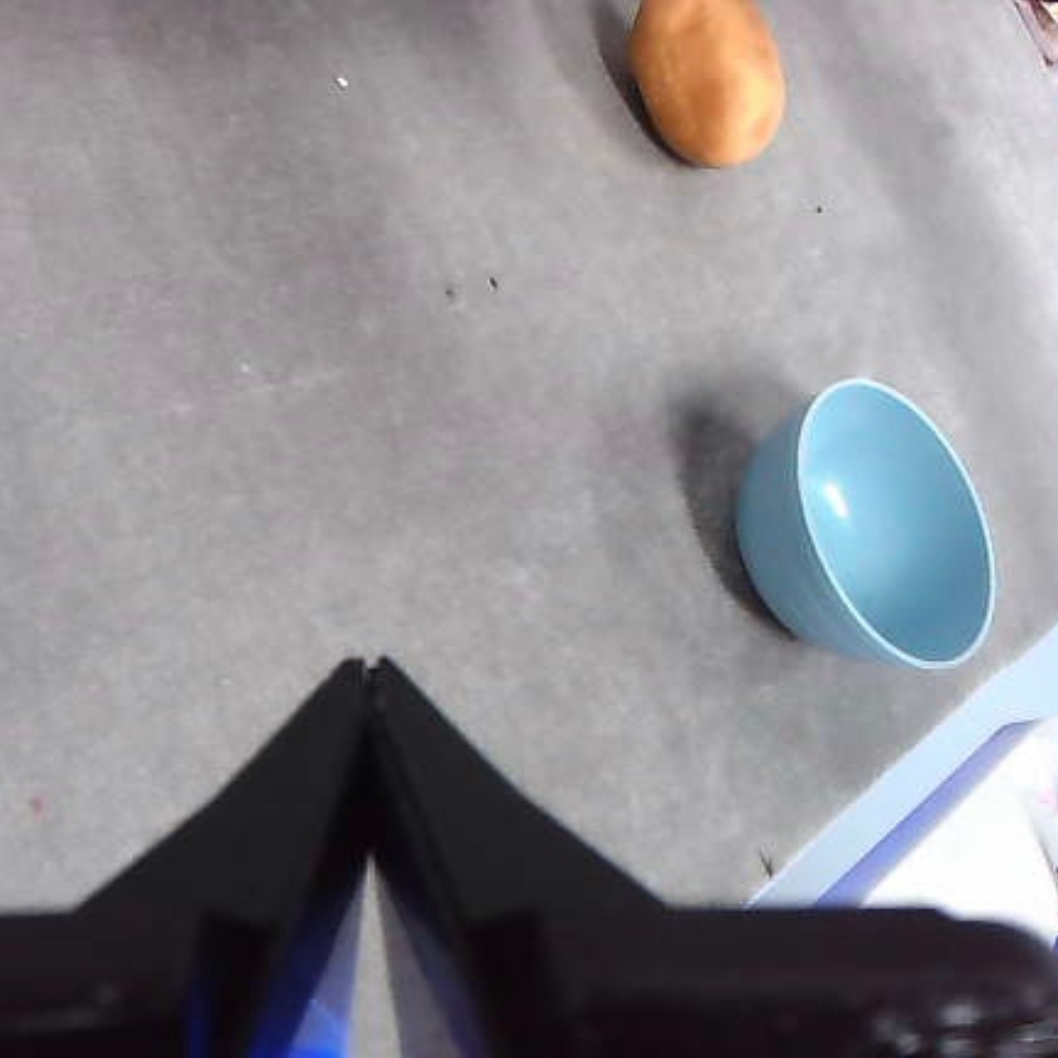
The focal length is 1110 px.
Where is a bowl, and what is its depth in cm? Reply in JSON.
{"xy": [868, 554], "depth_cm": 50.1}
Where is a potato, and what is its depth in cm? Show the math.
Location: (704, 52)
Opposite edges: (643, 91), (773, 39)
Size in the image = sqrt((773 - 643)^2 + (91 - 39)^2) = 140 px
True size ≈ 6.3 cm
Distance from the camera = focal length * true size / size in the image = 1110 * 6.3 / 140 = 50.0 cm
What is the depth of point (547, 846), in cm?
8.7
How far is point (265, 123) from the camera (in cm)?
41.1
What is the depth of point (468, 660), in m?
0.384
